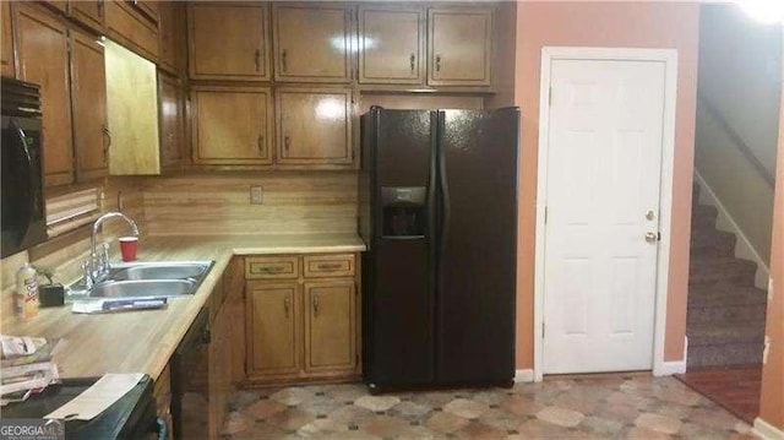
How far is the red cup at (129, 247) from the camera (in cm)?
326.8
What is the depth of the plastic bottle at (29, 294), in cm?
218.2
